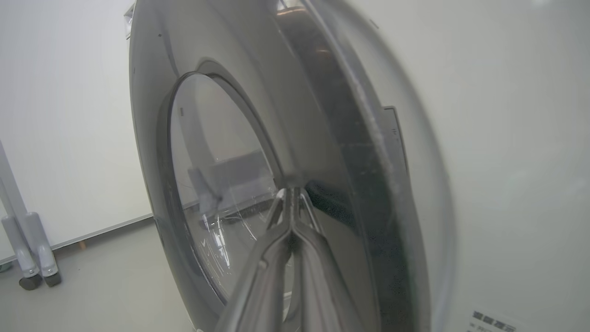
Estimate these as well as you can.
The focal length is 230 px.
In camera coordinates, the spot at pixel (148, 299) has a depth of 69.7 centimeters.
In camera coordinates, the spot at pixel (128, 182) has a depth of 108.8 centimeters.
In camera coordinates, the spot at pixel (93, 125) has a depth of 95.5 centimeters.
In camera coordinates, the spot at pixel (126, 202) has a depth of 109.6 centimeters.
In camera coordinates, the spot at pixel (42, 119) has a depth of 83.9 centimeters.
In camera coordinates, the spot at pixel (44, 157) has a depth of 86.0 centimeters.
